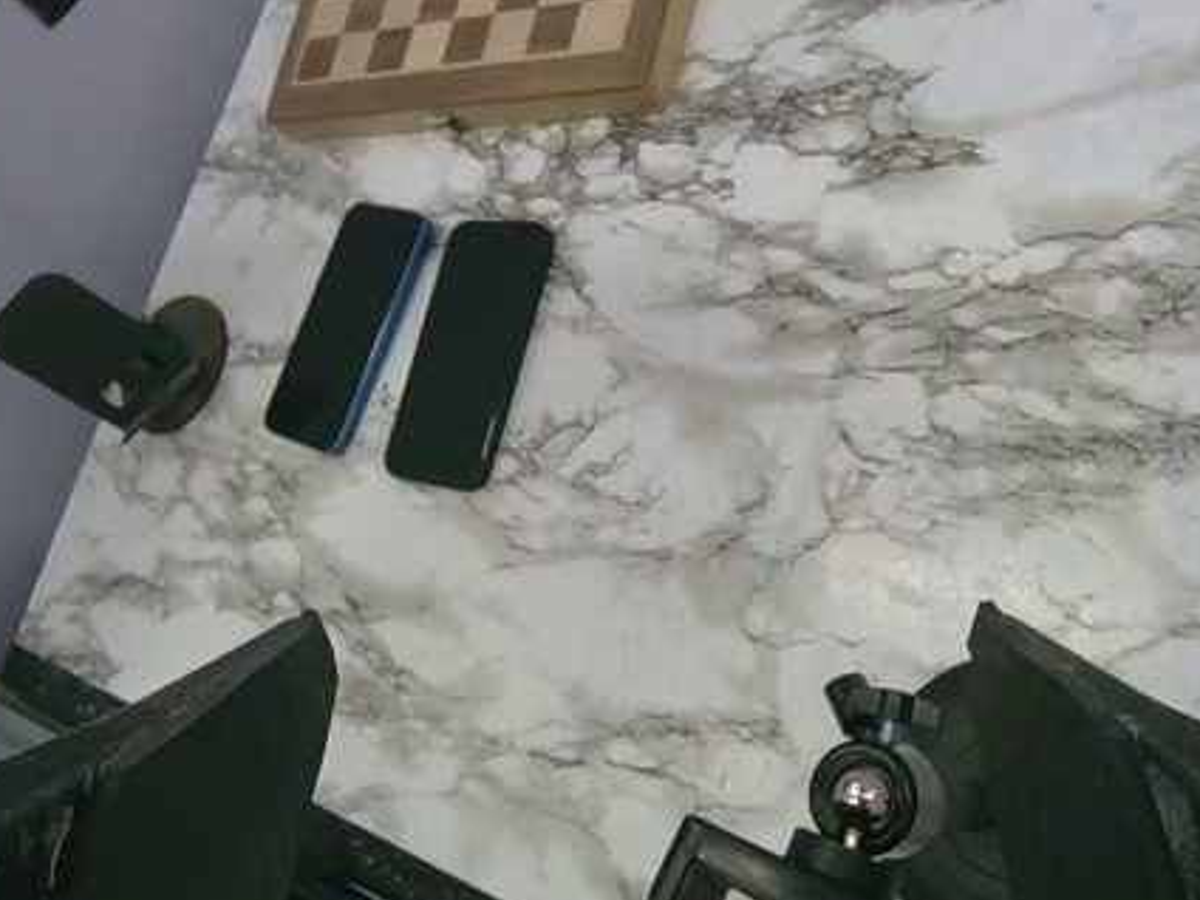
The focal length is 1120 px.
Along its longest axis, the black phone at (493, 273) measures 15 centimetres.
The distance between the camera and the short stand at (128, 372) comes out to 66 centimetres.
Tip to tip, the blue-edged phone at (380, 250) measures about 14 centimetres.
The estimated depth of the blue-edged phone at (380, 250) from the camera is 64 centimetres.
